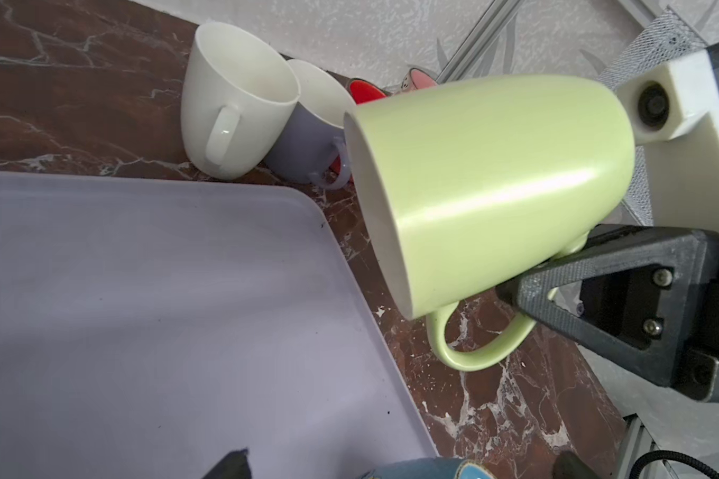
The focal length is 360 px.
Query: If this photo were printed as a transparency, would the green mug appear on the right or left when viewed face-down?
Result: Left.
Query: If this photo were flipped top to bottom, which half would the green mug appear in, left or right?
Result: Right.
